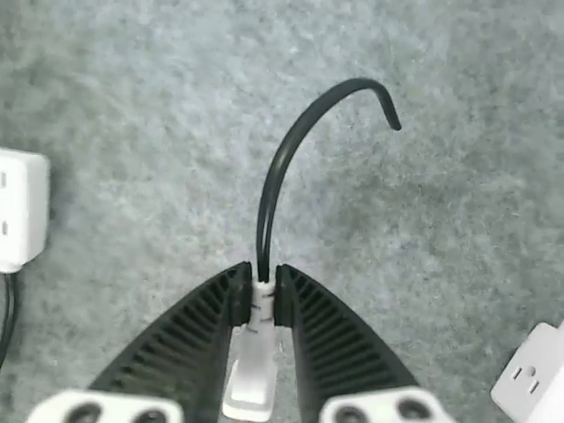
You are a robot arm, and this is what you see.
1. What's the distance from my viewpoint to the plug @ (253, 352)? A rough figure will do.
about 0.13 m
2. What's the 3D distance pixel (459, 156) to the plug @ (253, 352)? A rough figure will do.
about 0.14 m
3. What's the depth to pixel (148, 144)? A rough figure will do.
about 0.19 m
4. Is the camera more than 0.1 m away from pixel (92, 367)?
yes
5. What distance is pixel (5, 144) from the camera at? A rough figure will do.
about 0.19 m
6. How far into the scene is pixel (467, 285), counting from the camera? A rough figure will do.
about 0.21 m
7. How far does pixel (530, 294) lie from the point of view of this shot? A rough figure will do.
about 0.21 m
